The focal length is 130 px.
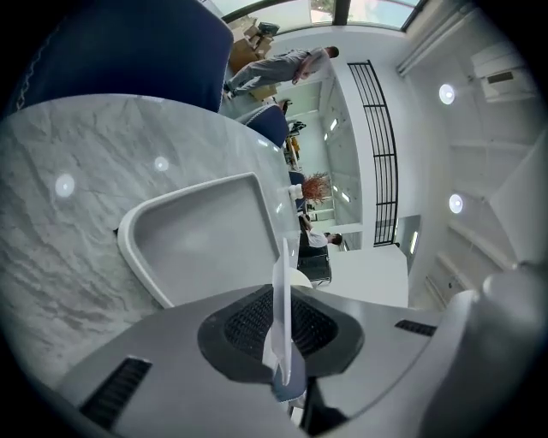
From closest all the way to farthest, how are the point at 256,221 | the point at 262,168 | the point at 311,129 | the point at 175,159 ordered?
the point at 175,159, the point at 256,221, the point at 262,168, the point at 311,129

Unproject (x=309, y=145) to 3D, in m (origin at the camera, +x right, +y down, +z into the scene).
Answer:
(1.520, -3.487, 5.487)

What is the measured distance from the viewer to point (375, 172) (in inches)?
121.32

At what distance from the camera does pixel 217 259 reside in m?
0.157

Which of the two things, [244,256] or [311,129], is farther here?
[311,129]

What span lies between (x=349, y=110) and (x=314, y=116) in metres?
2.731

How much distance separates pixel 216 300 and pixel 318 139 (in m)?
6.699

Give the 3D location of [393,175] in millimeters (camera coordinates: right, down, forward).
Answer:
(3407, -1299, 2921)

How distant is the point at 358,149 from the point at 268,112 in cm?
380.0

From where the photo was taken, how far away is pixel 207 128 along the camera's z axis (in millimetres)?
173

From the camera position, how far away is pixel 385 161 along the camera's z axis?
2852 millimetres

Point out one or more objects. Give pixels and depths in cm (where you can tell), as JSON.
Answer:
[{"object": "plate", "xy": [282, 283]}, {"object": "tray", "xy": [198, 240], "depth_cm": 13.2}]

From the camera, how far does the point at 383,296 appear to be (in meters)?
2.290

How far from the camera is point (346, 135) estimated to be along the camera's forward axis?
333.9 centimetres

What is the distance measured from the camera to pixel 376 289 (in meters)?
2.497

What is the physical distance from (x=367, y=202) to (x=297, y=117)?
4.874m

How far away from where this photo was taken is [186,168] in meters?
0.136

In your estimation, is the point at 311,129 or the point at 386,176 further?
the point at 311,129
